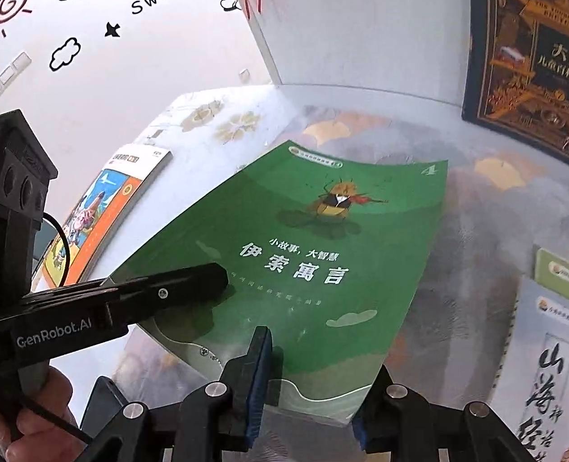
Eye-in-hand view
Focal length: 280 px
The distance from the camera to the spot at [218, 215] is 18.3 centimetres.
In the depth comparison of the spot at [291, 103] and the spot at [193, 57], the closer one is the spot at [291, 103].
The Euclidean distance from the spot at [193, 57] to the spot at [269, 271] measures 153.3 centimetres.
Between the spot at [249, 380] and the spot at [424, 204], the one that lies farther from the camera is the spot at [424, 204].
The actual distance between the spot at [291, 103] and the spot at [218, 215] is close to 24.4 centimetres.
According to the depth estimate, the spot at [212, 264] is 14.5 centimetres from the camera.
